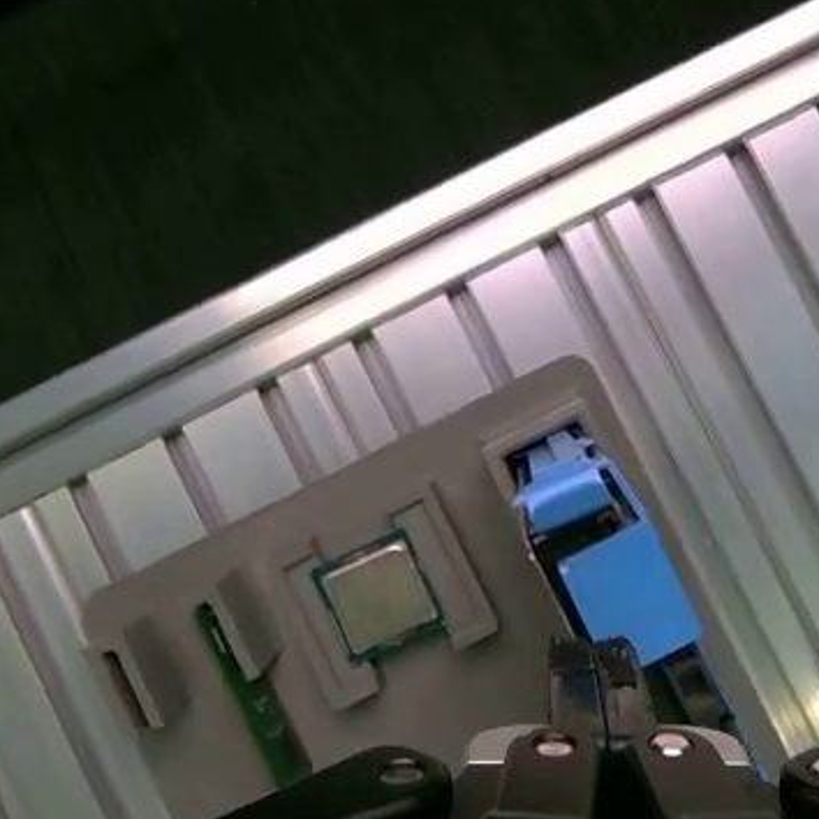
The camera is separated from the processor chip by 317 mm.
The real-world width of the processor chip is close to 33 mm.
